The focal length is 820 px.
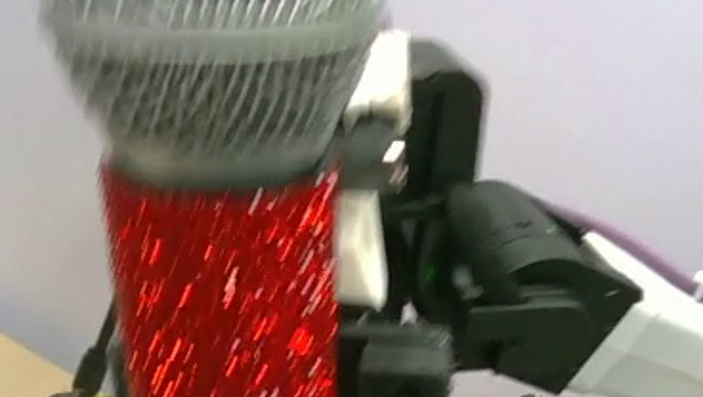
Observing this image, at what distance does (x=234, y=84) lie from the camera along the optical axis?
119 millimetres

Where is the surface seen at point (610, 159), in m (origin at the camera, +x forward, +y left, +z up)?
(0.700, -0.219, 0.032)

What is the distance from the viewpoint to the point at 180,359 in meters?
0.142

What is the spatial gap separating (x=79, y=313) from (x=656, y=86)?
2.058 ft

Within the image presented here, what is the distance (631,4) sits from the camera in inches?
26.23

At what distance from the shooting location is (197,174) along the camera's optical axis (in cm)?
12.8

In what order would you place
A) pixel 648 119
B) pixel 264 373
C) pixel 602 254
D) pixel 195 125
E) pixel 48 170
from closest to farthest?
pixel 195 125, pixel 264 373, pixel 602 254, pixel 648 119, pixel 48 170

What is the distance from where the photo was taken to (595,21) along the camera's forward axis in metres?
0.676

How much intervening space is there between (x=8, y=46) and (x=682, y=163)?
648 millimetres

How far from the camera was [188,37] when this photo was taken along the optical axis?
11.5 cm

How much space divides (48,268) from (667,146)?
63.7 centimetres

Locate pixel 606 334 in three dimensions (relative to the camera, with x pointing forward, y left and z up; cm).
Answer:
(32.9, -10.3, -5.6)

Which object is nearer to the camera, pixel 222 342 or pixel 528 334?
pixel 222 342

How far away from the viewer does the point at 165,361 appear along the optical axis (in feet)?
0.470

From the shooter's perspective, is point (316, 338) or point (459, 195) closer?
point (316, 338)

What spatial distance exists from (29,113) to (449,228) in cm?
66.6

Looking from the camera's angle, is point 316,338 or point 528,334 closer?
point 316,338

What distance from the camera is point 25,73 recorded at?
2.748 ft

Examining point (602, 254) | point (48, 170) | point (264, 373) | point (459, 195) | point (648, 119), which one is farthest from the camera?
point (48, 170)

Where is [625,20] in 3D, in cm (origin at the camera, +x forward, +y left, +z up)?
(67.0, -21.8, 14.1)

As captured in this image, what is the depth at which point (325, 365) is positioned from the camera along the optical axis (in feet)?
0.505

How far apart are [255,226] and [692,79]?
615 millimetres
